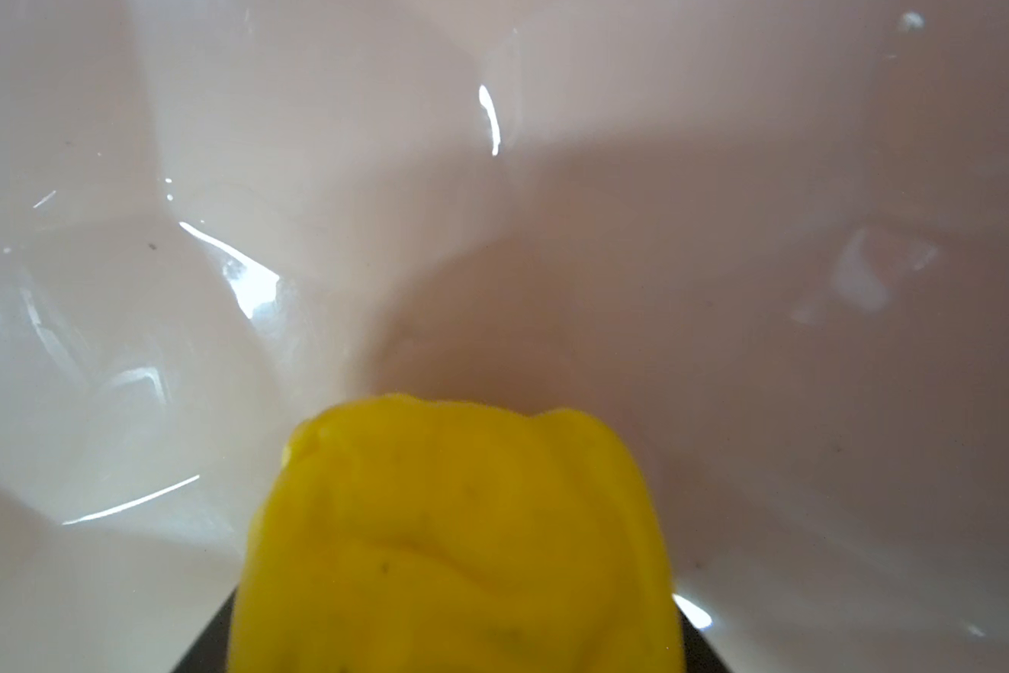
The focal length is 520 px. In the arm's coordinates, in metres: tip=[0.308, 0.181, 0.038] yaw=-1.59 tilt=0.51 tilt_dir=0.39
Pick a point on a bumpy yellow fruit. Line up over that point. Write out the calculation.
Bumpy yellow fruit: pixel (553, 648)
Spot straight below the gripper: (433, 562)
Offset right in the image ~ 0.021 m
Offset up in the image ~ 0.007 m (measured in the arm's xy plane; from this camera angle, the point appears below the landing spot)
Image right, in the arm's axes = (cos(yaw), sin(yaw)) = (cos(-1.59), sin(-1.59)) = (-0.019, -1.000)
Image up, in the arm's axes = (-sin(yaw), cos(yaw)) = (1.000, -0.019)
Move = offset right * image right + offset up * image up = 0.021 * (-0.019, -1.000) + 0.007 * (1.000, -0.019) = (0.007, -0.021) m
Goal = tip + move = (0.308, 0.181) + (0.007, -0.021) = (0.315, 0.160) m
Distance to move = sqrt(0.007**2 + (-0.021)**2) = 0.022 m
Lined up before moving (within 0.02 m)? 0.022 >= 0.02, so no
